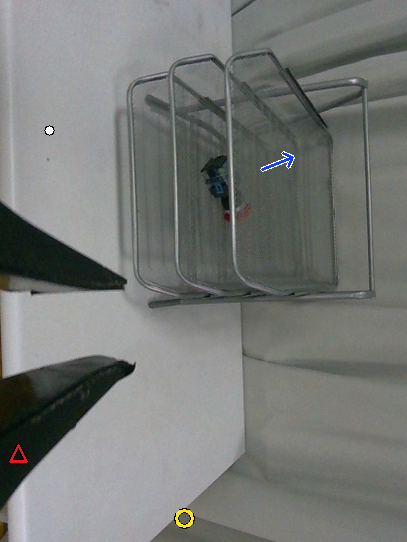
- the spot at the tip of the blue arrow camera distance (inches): 26.3
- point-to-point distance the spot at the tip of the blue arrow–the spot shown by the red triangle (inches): 26.5
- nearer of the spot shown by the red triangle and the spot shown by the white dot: spot shown by the red triangle
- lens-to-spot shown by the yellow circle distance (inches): 29.3
